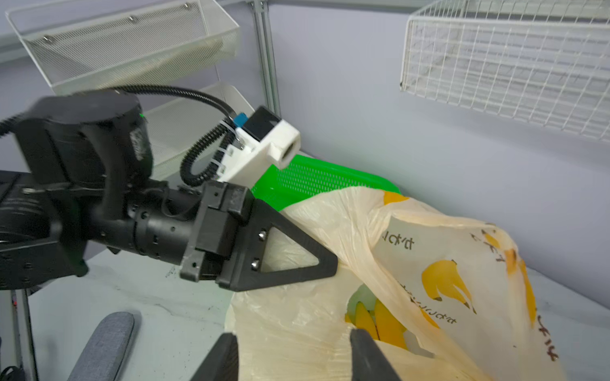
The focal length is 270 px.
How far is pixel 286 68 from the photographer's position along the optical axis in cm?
74.1

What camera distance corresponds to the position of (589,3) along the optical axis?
0.313m

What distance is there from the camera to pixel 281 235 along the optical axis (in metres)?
0.220

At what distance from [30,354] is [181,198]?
1.691 ft

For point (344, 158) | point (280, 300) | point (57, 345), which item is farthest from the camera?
point (344, 158)

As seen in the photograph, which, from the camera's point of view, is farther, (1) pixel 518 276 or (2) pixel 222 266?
(2) pixel 222 266

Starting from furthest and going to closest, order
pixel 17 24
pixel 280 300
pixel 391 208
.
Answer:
pixel 17 24
pixel 280 300
pixel 391 208

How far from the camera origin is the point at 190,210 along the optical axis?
204 millimetres

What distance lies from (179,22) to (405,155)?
54.7cm

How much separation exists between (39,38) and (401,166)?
2.313 ft

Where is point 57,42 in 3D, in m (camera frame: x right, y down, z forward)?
(-0.416, -0.234, 0.432)

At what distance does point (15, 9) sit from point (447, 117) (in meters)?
0.725

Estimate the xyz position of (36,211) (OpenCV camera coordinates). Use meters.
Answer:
(-0.196, 0.014, 0.188)

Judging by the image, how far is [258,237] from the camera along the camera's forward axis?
207 millimetres

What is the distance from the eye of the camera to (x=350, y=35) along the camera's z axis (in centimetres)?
56.2

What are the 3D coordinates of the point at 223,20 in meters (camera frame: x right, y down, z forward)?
(-0.163, -0.315, 0.528)

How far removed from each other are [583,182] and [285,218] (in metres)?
0.464

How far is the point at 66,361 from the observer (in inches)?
17.19

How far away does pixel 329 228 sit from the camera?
21.5 centimetres

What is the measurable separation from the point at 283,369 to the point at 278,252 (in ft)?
0.264

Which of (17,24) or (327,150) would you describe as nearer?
(17,24)

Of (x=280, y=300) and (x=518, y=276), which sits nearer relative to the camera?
(x=518, y=276)

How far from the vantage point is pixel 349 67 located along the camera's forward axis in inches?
23.71
